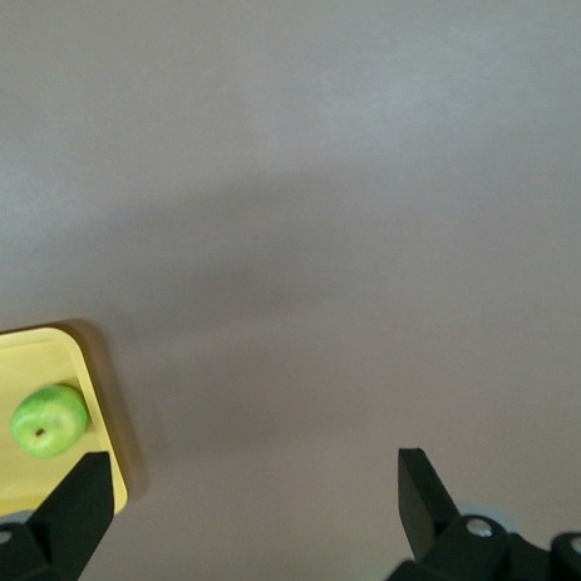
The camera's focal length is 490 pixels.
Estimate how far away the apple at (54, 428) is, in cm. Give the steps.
Physical span ≈ 7.5 cm
Opposite edges: (32, 394), (68, 449)
Span in pixels = √((68 − 32)² + (449 − 394)²) = 66 px
Depth = focal length × physical span / span in pixels = 490 × 7.5 / 66 = 55.7 cm
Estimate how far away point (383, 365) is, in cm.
57.3
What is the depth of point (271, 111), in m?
0.502
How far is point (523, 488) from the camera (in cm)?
60.7
